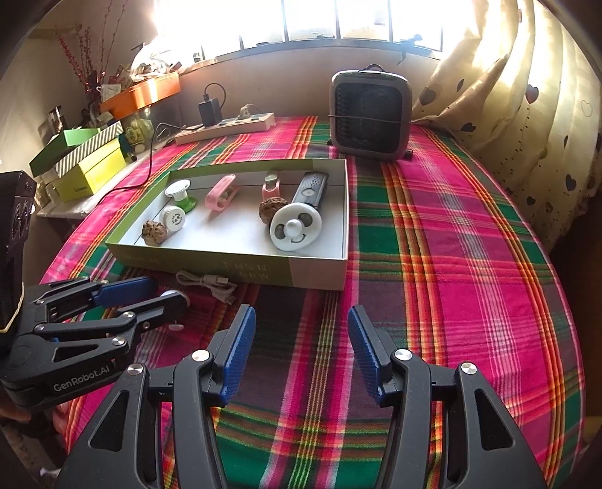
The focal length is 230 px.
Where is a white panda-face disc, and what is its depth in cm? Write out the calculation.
Position in the image: (295, 226)
Endpoints: (270, 236), (319, 215)
Size in the image = sqrt((319 - 270)^2 + (236 - 215)^2) = 53 px
True size: about 4.4 cm
Distance from the camera = focal length * true size / size in the image = 230 * 4.4 / 53 = 19.1 cm
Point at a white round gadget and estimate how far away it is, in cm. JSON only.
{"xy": [172, 216], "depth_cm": 21.9}
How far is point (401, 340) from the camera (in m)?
0.136
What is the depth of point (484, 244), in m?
0.183
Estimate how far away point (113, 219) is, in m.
0.283
